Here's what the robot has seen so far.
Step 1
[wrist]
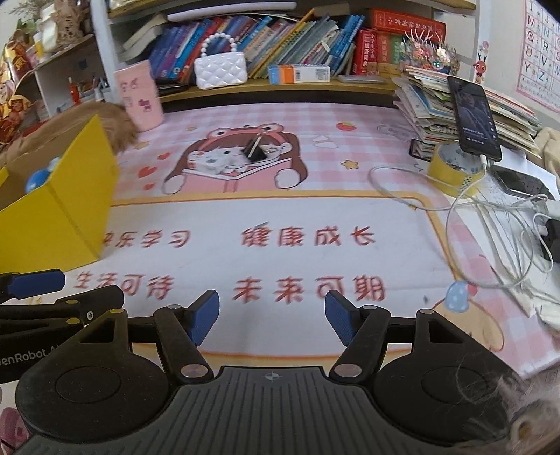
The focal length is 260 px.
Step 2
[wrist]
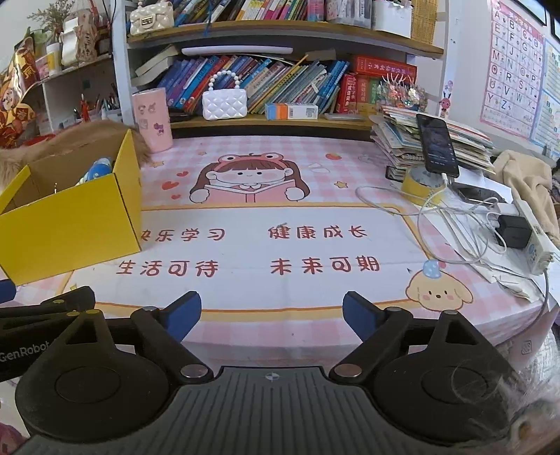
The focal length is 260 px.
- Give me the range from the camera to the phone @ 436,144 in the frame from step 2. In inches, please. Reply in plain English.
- Maybe 16.5 in.
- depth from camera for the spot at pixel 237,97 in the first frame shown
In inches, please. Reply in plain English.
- 22.8 in, roughly.
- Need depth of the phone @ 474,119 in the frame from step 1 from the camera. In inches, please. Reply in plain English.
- Its depth is about 10.7 in.
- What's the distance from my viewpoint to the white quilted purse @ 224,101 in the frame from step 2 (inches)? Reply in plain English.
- Its depth is about 25.3 in.
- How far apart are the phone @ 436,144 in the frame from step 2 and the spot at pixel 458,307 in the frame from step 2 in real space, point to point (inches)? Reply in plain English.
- Around 13.1 in.
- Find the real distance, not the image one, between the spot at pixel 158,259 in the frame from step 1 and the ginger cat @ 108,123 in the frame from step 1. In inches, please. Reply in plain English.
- It's about 15.6 in.
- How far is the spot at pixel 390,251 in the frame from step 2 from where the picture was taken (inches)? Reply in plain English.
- Roughly 12.7 in from the viewpoint.
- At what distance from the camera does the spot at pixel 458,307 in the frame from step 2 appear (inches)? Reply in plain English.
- Estimated at 9.7 in.
